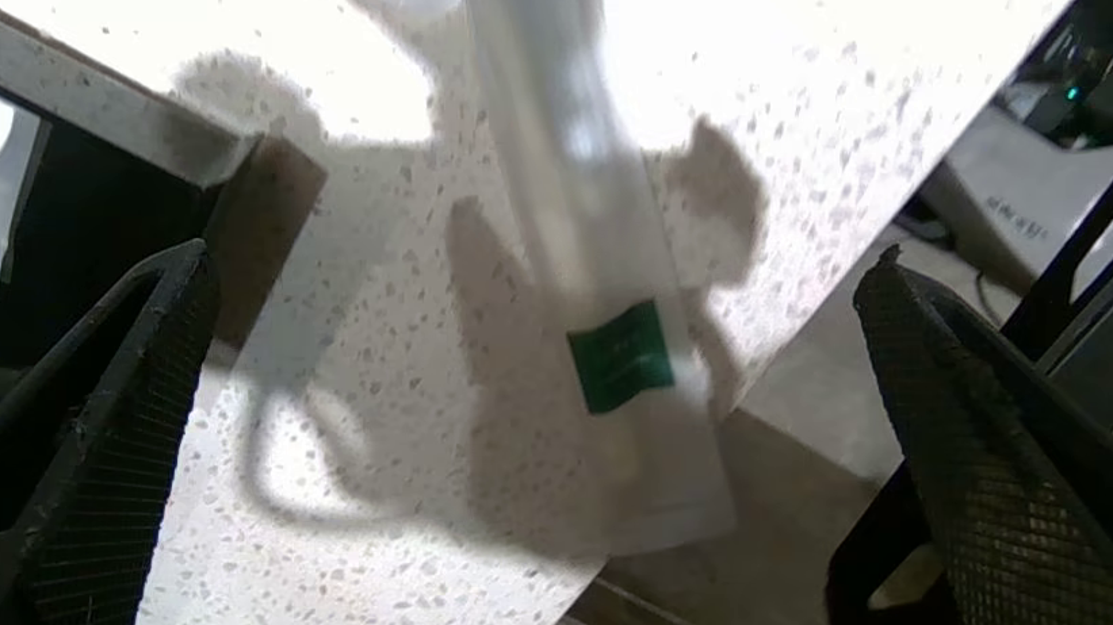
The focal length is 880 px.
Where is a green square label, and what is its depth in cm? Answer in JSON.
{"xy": [619, 359], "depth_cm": 25.0}
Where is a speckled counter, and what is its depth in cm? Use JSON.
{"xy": [358, 583], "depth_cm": 30.0}
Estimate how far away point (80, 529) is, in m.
0.077
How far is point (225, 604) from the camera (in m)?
0.307
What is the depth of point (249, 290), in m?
0.256
